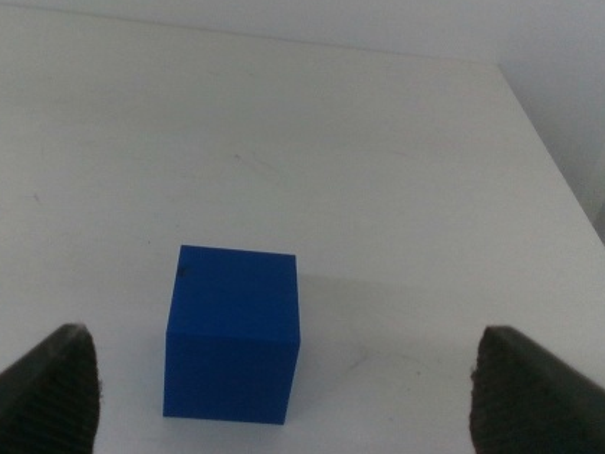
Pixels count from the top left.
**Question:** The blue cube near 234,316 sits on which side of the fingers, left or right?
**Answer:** Left

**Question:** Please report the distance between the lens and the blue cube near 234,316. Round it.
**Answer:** About 24 cm

